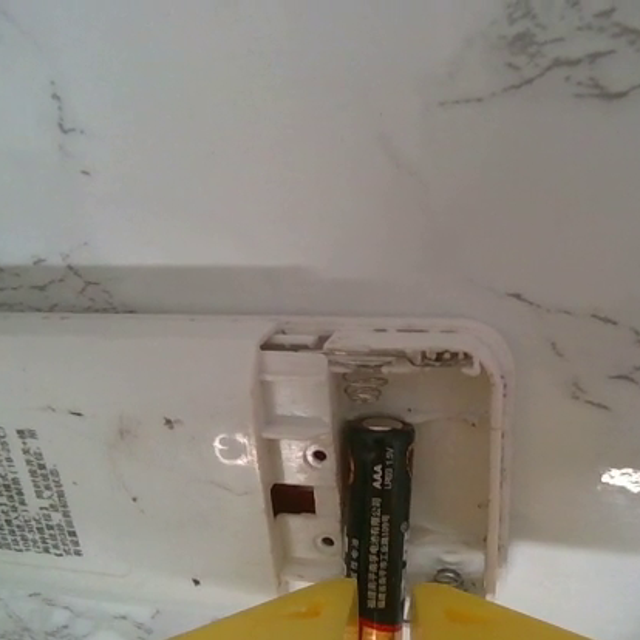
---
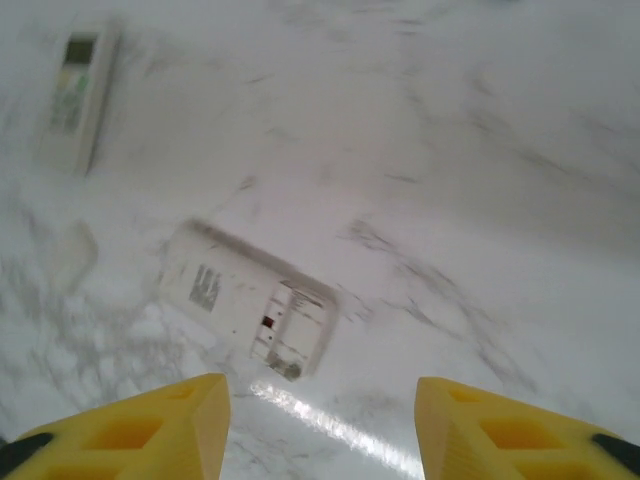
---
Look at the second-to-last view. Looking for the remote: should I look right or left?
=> left
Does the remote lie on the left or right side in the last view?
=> left
